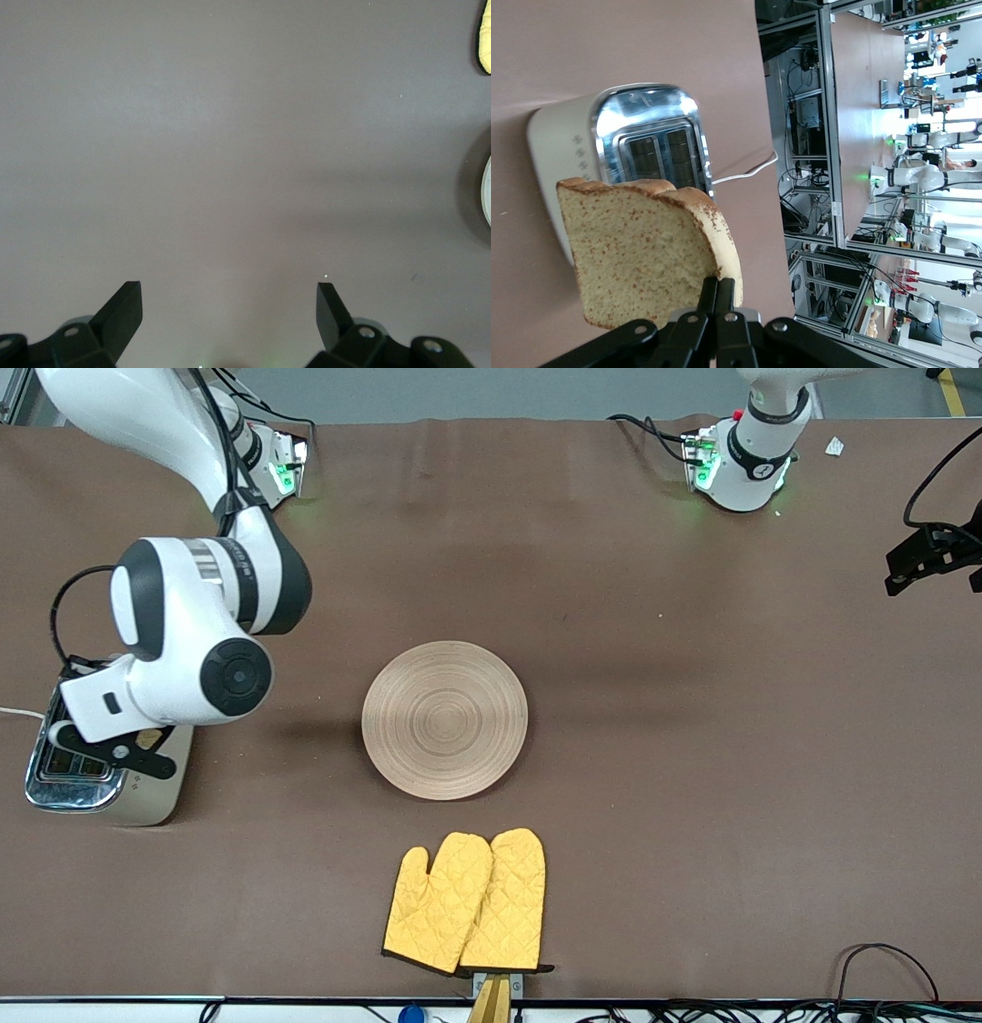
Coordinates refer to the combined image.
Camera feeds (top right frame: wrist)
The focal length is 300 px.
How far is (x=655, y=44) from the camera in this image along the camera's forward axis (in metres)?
0.542

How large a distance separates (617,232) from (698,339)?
10.2cm

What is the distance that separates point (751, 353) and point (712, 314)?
0.039m

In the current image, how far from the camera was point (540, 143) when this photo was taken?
13.81 inches

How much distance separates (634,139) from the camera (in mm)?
308

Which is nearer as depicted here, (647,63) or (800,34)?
(647,63)

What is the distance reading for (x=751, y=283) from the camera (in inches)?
33.11

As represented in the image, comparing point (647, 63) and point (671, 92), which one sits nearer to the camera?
point (671, 92)

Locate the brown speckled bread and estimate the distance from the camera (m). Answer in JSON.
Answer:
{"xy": [637, 253], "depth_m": 0.177}

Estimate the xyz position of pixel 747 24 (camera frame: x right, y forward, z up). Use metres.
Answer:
(0.024, 0.772, 0.420)

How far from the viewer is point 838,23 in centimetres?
137.8

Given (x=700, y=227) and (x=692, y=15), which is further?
(x=692, y=15)

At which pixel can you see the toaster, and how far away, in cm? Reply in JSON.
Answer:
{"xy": [647, 146], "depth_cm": 32.3}

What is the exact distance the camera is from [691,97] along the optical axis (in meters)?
0.625

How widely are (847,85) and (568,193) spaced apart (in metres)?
1.567

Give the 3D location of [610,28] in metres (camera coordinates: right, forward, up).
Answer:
(-0.203, 0.469, 0.251)

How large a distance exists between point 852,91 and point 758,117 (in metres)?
0.997

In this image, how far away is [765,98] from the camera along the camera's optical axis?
2.823ft

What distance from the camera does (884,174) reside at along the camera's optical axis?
6.516ft
